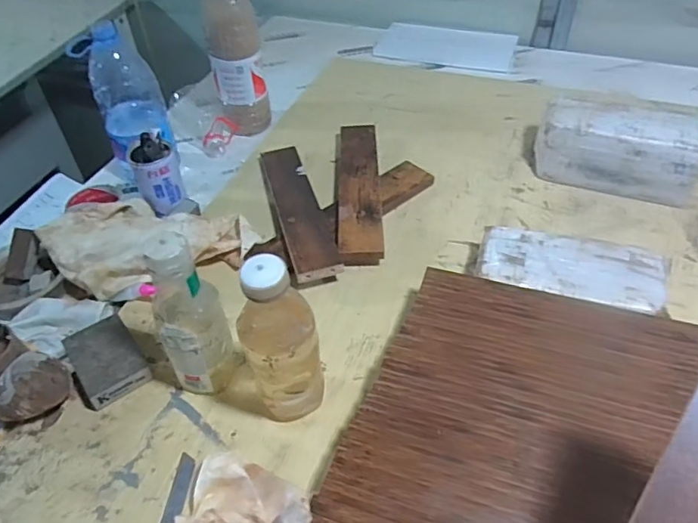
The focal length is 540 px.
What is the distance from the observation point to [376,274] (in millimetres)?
716

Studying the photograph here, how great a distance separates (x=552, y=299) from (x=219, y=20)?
637 millimetres

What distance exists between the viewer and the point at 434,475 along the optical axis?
47.1 centimetres

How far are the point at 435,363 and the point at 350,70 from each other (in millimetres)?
755

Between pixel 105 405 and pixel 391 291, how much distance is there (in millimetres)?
360

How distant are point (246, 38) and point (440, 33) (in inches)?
22.20

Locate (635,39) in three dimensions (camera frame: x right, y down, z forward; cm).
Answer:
(59.4, -46.1, 113.7)

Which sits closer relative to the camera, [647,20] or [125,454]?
[125,454]

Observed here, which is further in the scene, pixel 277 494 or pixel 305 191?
pixel 305 191

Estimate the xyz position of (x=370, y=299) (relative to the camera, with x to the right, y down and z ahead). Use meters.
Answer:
(0.028, 0.049, 0.690)

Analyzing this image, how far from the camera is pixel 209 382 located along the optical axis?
0.587 m

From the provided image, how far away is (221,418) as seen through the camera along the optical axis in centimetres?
58.2

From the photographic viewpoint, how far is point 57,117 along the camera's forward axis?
1710 millimetres

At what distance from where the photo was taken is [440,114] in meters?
0.989

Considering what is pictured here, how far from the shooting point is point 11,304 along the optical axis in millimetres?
677

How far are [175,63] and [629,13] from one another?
1150 mm

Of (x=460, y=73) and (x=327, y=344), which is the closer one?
(x=327, y=344)

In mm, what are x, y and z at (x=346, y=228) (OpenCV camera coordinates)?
(-4, -45, 738)

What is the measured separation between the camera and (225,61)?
2.909ft

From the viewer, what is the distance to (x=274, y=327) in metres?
0.475

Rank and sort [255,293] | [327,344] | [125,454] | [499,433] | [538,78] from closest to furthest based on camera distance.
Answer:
[255,293]
[499,433]
[125,454]
[327,344]
[538,78]

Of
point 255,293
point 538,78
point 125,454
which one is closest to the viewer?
point 255,293

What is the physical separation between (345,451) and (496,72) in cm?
90.5
